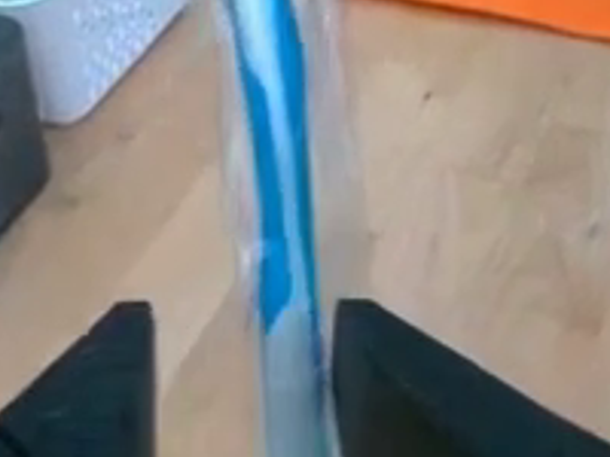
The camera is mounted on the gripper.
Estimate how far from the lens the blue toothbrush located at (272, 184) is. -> 11.4 centimetres
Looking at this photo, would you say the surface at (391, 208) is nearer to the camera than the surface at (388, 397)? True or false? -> false
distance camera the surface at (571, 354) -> 38.7 centimetres
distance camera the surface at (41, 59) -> 46.0 centimetres
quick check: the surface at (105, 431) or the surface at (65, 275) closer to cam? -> the surface at (105, 431)
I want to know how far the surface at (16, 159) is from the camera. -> 44.6 centimetres
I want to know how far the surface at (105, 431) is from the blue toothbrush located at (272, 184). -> 4.7 centimetres
